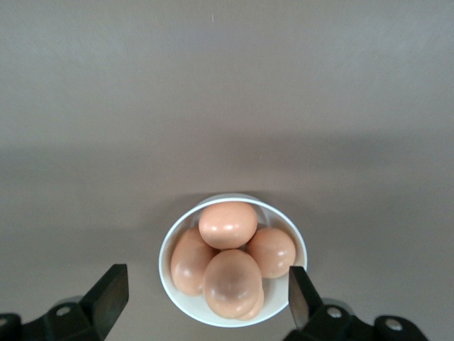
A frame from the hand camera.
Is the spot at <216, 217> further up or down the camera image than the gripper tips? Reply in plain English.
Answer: In the camera image, the spot at <216, 217> appears further up.
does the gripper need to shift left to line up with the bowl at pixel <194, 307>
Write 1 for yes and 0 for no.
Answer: 1
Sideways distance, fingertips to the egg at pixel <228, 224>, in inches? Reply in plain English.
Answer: The side offset from the fingertips to the egg at pixel <228, 224> works out to 0.4 in to the right.
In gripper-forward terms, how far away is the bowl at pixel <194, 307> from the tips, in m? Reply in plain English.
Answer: Looking down the gripper's axis, the fingertips are behind the bowl at pixel <194, 307> by 0.064 m.
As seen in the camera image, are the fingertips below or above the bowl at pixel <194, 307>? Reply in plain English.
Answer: In the camera image, the fingertips are above the bowl at pixel <194, 307>.
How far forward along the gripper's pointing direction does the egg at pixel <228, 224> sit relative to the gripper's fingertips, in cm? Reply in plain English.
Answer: The egg at pixel <228, 224> lies ahead of the gripper tips, along the gripper axis, by 4.8 cm.
